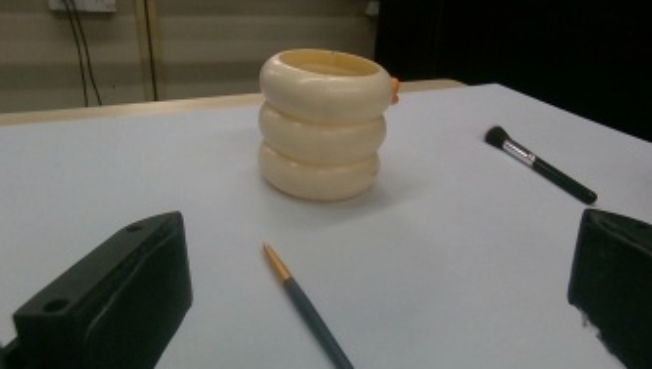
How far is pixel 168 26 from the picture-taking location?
1.455 meters

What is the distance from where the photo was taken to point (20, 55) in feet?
4.070

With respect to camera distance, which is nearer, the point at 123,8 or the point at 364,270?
the point at 364,270

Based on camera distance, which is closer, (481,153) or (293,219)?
(293,219)

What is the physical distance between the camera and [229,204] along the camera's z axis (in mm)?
321

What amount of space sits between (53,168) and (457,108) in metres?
0.477

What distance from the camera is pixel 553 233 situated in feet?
1.088

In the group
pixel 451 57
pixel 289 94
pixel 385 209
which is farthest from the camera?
pixel 451 57

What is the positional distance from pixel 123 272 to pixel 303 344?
16.1 centimetres

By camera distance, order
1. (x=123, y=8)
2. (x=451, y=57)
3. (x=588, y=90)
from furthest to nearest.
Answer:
1. (x=451, y=57)
2. (x=123, y=8)
3. (x=588, y=90)

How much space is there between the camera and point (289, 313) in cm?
23.2

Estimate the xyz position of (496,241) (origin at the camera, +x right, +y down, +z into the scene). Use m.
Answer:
(0.129, 0.043, 0.314)

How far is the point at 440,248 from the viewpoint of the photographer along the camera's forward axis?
0.975ft

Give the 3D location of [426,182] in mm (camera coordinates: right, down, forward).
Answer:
(92, -2, 385)

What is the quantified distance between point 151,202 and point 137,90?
4.312 ft

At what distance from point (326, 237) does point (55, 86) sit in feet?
4.459

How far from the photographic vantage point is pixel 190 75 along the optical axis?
5.154ft

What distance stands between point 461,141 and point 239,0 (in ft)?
4.288

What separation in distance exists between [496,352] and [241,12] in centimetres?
157.7

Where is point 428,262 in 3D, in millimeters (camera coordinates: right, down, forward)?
(69, 53, 282)

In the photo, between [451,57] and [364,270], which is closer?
[364,270]

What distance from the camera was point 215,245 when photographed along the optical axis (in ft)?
0.908

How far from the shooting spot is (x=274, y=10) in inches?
64.37
